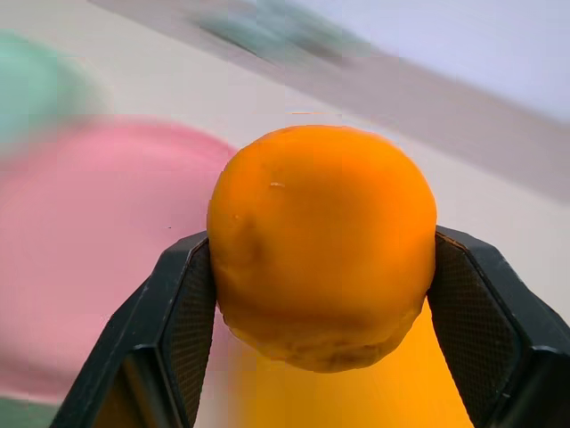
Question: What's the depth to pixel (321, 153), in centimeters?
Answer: About 8.2cm from the camera.

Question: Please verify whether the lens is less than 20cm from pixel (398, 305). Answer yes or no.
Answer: Yes

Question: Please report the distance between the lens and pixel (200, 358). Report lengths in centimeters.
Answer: Looks like 7.6cm.

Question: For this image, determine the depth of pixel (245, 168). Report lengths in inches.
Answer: Close to 3.3in.

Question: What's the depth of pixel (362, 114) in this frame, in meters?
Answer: Maybe 0.398m.

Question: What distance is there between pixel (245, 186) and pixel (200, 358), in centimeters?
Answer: About 3.9cm.

